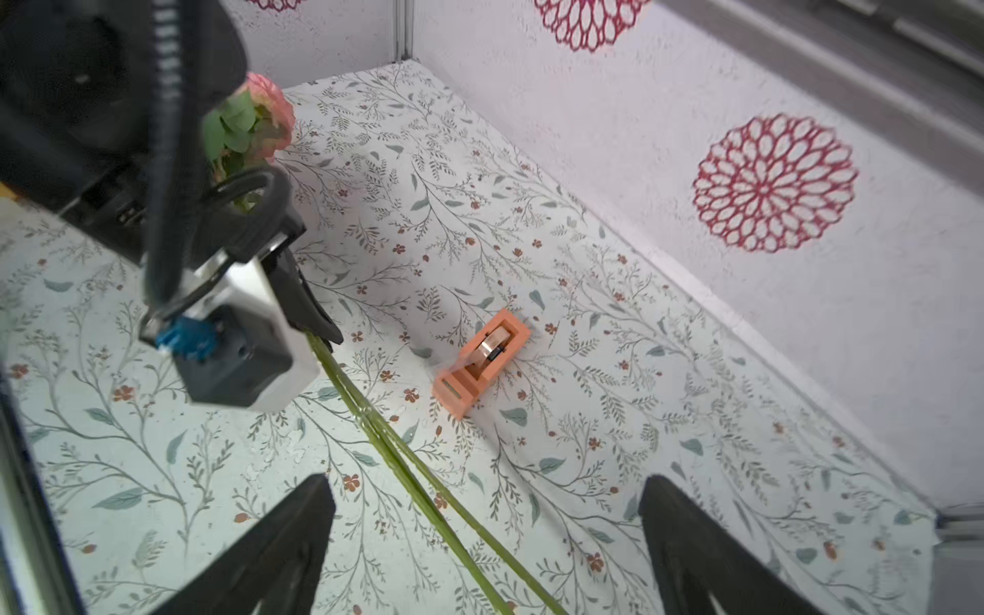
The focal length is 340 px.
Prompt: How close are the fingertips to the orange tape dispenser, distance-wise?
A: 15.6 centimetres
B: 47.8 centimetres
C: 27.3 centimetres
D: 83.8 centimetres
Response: C: 27.3 centimetres

